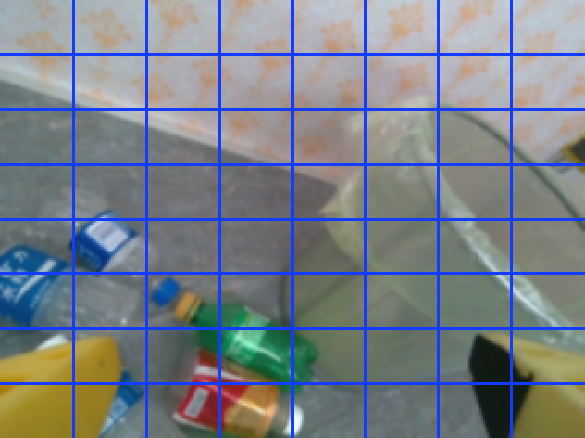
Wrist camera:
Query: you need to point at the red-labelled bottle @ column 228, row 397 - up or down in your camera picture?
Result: down
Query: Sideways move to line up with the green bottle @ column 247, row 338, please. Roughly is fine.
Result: left 46 millimeters
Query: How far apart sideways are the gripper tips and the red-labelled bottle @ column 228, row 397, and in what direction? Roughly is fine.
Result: left 57 millimeters
